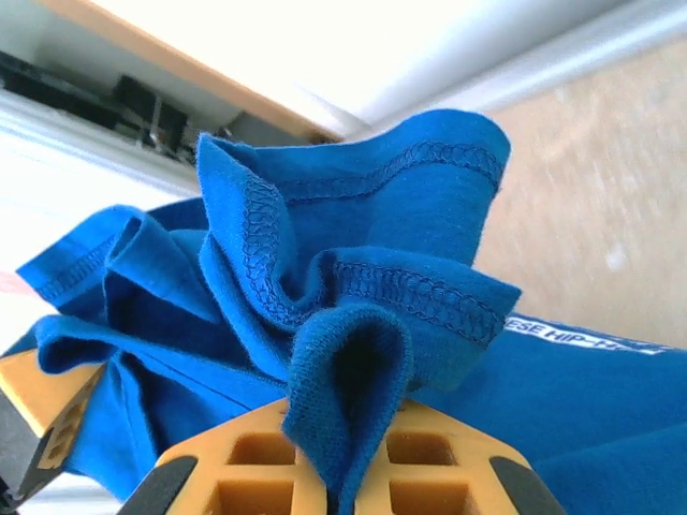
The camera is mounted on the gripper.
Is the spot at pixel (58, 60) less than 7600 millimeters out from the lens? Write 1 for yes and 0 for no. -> 1
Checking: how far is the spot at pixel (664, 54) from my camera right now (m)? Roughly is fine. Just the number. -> 0.29
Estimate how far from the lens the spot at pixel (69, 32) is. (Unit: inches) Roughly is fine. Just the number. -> 110
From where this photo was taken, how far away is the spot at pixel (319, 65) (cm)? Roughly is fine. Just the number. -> 54
